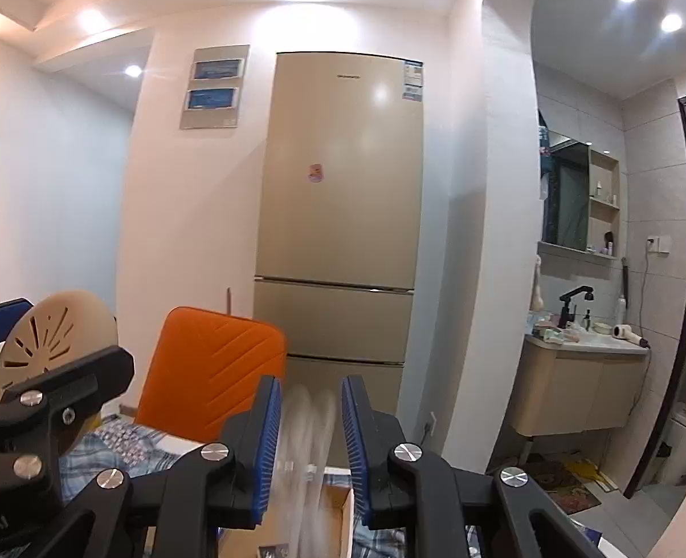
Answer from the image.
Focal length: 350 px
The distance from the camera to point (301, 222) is 1090 mm.
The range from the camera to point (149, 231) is 1589 mm.
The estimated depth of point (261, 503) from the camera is 66 mm.
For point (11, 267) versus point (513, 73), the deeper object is point (11, 267).
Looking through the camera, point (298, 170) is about 1076 mm away.
